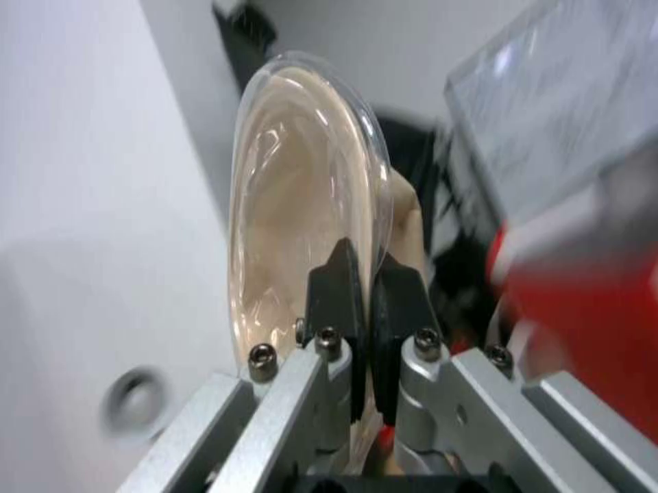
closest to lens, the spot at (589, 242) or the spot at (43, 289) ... The spot at (589, 242)
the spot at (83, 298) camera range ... 709mm
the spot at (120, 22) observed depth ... 797mm
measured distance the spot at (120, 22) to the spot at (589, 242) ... 992mm
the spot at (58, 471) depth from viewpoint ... 683mm
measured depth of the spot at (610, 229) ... 369mm
